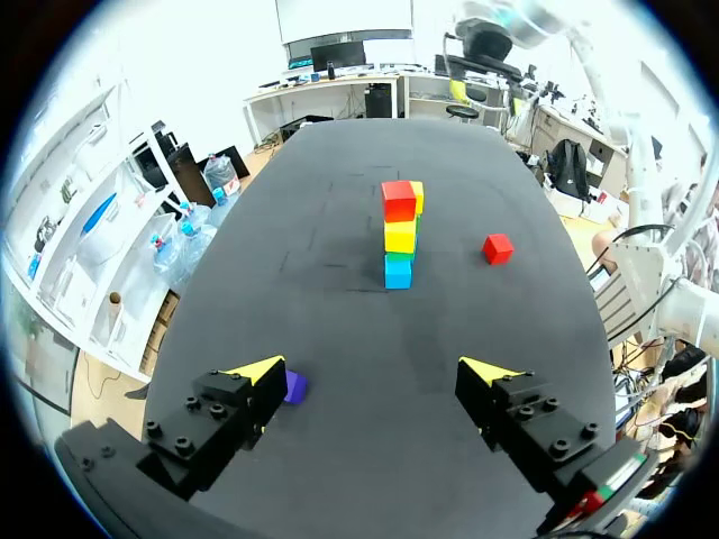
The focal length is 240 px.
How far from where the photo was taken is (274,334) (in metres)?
0.265

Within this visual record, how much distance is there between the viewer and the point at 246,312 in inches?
11.15

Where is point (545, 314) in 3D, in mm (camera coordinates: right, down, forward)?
(235, 54, 251)

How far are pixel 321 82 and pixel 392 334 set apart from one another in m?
2.534

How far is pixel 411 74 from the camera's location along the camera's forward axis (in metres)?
1.752

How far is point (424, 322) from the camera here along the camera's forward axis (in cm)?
26.3

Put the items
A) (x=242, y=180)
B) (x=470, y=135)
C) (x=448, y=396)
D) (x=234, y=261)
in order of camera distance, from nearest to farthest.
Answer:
(x=448, y=396)
(x=234, y=261)
(x=470, y=135)
(x=242, y=180)

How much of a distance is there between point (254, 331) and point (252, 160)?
2658mm

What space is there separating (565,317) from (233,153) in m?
2.362

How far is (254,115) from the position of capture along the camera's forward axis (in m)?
2.211

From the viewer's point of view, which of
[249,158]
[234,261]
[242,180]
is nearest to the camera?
[234,261]

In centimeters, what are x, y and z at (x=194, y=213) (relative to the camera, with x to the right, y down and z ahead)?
(-103.6, -35.8, 108.3)

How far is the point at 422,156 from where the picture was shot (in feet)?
1.610

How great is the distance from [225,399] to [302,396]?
0.590 ft

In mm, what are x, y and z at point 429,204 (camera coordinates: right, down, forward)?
(101, -119, 383)

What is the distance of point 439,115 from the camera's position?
2.246 m

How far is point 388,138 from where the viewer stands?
0.565m

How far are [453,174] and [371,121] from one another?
410 millimetres

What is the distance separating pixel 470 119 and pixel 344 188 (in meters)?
2.802

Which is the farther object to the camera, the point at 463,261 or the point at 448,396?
the point at 463,261

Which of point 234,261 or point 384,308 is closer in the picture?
point 384,308

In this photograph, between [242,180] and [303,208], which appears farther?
[242,180]

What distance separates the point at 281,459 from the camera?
0.177 metres
